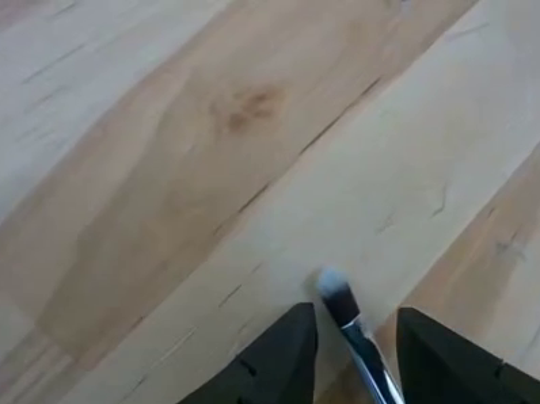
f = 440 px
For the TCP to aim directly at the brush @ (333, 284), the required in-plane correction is 0.3 inches to the left and 0.5 inches up.
